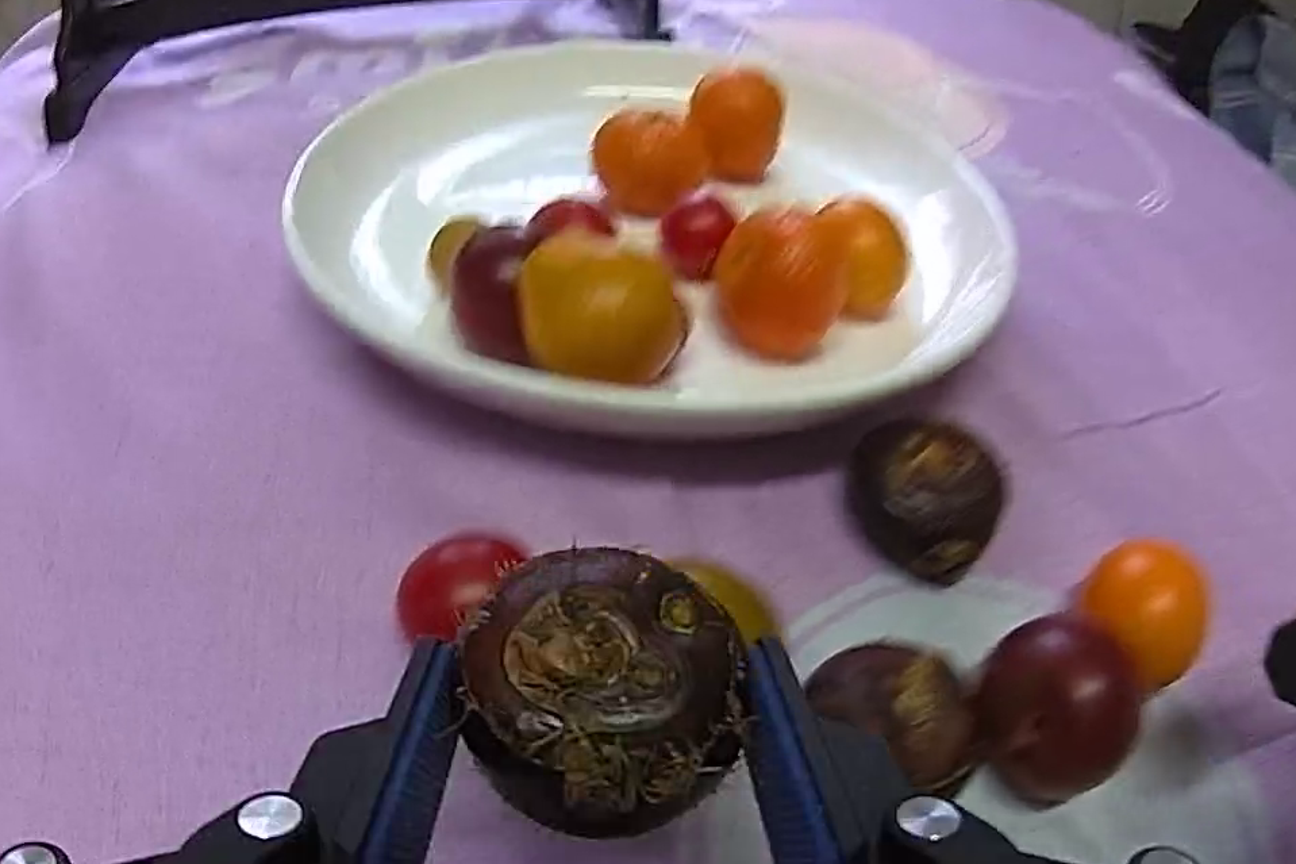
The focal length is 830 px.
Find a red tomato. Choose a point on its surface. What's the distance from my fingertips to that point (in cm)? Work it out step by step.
Where the fingertips would meet: at (595, 673), depth ≈ 13.1 cm
Red tomato: at (454, 576), depth ≈ 17.3 cm
Forward = object depth − fingertip depth = 17.3 − 13.1 = 4.2 cm
Right of the fingertips ≈ -3.0 cm
Down from the fingertips ≈ -1.0 cm
Total distance = √(forward² + right² + down²) = √(4.2² + (-3.0)² + (-1.0)²) = 5.3 cm
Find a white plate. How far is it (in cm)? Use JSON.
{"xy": [491, 137], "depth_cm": 33.7}
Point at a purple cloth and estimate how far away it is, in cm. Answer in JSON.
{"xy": [41, 526], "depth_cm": 19.7}
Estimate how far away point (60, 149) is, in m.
0.361
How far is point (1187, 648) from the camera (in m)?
0.163
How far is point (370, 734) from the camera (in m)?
0.097
